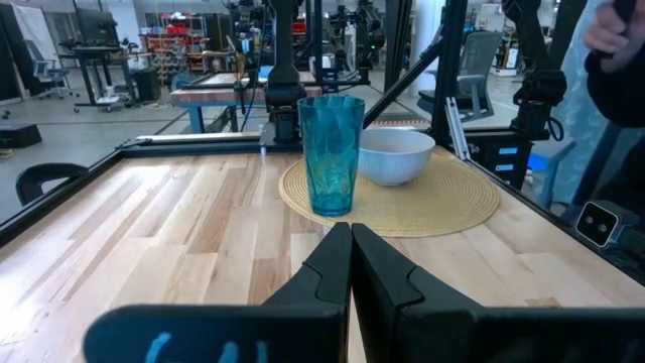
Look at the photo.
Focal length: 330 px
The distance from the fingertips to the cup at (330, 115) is 0.317 meters.
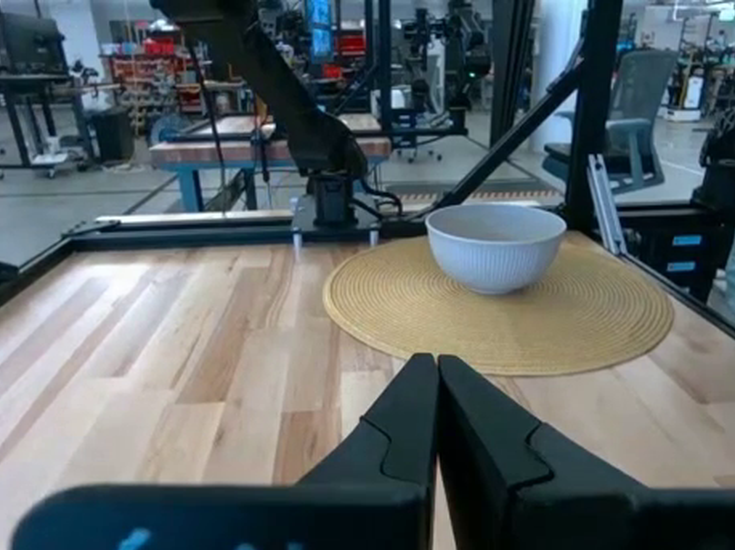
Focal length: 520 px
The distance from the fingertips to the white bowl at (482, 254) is 0.425 meters.
